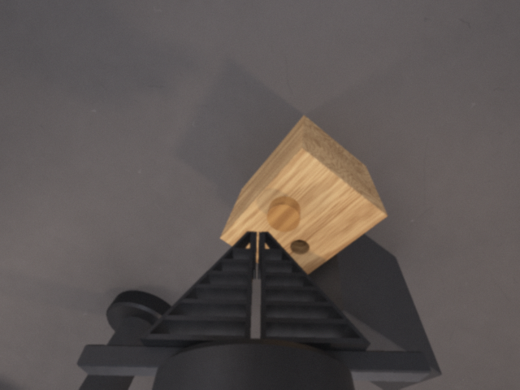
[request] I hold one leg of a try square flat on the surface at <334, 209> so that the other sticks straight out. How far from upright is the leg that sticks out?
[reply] around 0 deg
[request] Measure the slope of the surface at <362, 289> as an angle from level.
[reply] around 90 deg
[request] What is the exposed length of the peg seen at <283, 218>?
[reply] around 1 cm
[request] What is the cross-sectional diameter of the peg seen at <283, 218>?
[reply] around 2 cm
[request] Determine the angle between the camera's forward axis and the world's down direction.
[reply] around 32 deg
